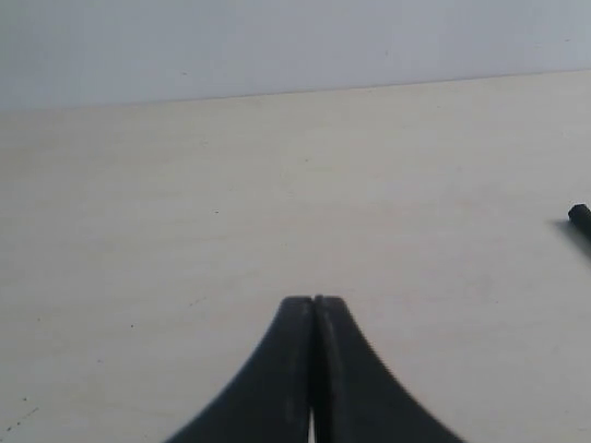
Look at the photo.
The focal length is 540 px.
The point at (x=299, y=124) lies at roughly 59.8 cm from the camera.
In camera coordinates, the point at (x=550, y=310) has a depth of 36.3 cm.
In camera coordinates, the point at (x=540, y=225) has a depth of 43.8 cm.
